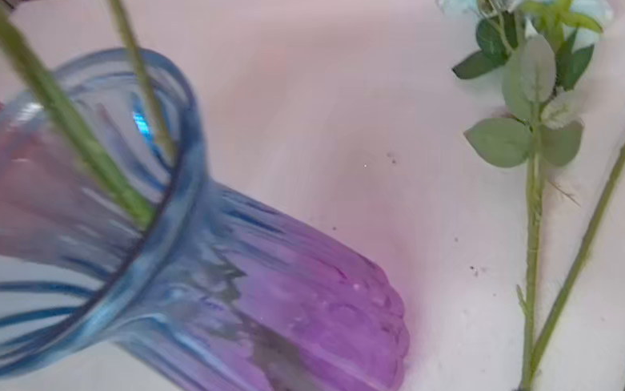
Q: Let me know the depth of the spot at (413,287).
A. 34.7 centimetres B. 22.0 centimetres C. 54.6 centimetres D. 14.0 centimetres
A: A
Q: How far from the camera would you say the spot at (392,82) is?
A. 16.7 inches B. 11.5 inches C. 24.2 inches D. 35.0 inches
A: A
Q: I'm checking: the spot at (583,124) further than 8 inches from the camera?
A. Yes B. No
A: A
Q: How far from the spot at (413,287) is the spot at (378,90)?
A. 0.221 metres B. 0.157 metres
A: B
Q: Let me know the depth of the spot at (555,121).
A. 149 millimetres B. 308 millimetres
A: B
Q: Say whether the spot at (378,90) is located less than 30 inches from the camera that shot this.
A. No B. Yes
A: B
